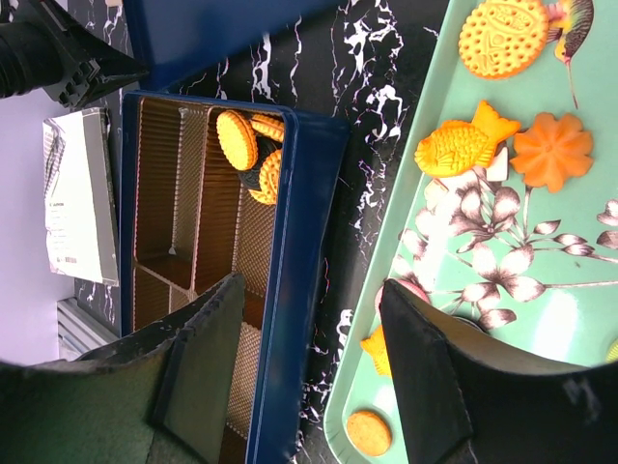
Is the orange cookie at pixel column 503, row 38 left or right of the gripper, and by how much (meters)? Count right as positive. 0.113
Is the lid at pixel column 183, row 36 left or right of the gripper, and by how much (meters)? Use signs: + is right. -0.138
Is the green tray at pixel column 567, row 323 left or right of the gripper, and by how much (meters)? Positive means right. 0.160
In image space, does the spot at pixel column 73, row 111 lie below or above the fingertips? Above
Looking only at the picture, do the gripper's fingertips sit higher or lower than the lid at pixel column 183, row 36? Lower
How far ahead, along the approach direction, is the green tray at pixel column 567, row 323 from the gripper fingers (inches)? 1.1
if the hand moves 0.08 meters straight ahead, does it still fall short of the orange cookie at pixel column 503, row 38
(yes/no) Yes
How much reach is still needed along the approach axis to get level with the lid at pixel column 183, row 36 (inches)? 13.8
